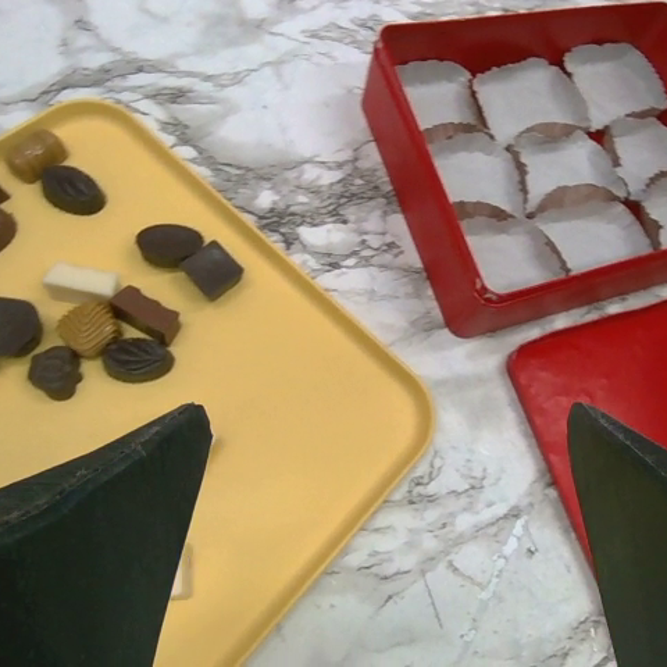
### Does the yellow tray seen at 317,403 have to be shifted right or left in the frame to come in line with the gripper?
right

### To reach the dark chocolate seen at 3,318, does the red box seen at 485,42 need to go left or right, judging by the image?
left

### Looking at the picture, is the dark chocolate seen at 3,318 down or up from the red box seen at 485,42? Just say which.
down

